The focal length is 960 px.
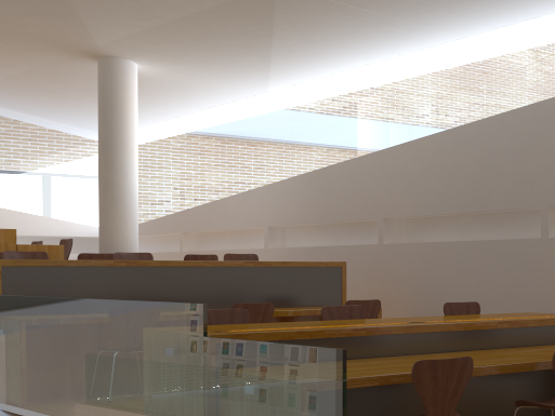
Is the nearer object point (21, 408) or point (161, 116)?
point (21, 408)

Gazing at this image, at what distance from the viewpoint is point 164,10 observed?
8884 mm

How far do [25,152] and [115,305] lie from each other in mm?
9704

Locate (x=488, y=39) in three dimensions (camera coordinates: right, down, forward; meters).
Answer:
(1.91, -1.53, 8.69)

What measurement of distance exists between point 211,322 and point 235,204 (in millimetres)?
6027

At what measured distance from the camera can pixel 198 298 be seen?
318 inches

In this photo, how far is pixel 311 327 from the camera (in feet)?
18.2

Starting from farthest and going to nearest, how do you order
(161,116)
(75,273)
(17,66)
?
(161,116) > (17,66) > (75,273)

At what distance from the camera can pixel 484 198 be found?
27.8ft

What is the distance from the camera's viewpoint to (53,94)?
13.2 metres

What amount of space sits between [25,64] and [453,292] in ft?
19.6

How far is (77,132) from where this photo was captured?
602 inches

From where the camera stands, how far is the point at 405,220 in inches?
383

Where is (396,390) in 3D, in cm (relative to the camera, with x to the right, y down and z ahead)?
(69, 107, 550)

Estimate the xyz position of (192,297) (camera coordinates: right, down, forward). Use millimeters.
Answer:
(-706, 749, 8051)

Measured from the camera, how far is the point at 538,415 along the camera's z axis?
614 cm

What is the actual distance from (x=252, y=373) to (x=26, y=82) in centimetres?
904

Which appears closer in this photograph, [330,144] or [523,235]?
[523,235]

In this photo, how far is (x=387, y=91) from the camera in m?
9.89

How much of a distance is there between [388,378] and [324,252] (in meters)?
5.97

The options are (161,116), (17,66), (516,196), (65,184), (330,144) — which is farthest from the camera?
(65,184)

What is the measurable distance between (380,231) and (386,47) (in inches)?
72.0
